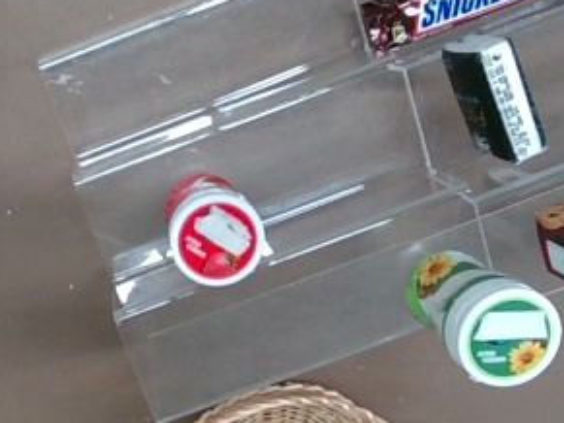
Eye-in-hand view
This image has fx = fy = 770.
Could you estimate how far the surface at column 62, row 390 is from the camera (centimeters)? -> 60.2 centimeters.
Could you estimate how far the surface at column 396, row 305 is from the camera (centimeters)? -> 49.7 centimeters.
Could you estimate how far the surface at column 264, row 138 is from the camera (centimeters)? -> 58.3 centimeters.
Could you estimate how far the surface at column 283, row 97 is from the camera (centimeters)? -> 57.7 centimeters.
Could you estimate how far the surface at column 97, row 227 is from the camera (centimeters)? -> 57.6 centimeters.
